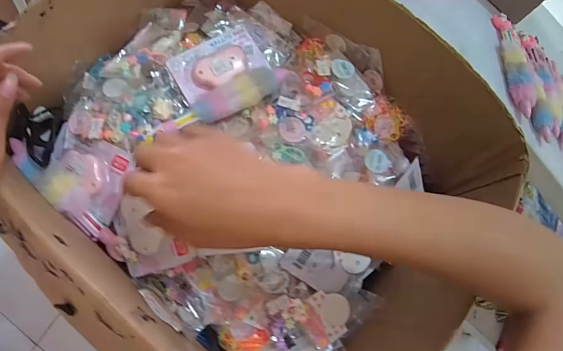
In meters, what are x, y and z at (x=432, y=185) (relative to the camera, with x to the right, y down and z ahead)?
(0.180, 0.009, 0.423)

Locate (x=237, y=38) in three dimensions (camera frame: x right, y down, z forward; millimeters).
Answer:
(-38, -140, 372)

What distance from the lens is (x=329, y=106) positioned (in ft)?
1.188

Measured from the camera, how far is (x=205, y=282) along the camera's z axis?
33.9 cm

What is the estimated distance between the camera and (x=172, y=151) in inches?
8.58

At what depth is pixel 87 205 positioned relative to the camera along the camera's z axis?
1.005 feet

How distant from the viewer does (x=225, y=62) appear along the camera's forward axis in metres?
0.355

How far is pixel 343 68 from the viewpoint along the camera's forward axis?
0.373 metres

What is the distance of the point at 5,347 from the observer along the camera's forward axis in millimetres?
946

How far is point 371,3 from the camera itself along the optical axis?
1.049 feet

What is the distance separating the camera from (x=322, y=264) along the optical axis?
34.4cm

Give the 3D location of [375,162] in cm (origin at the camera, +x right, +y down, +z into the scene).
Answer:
(9.1, -1.3, 36.0)
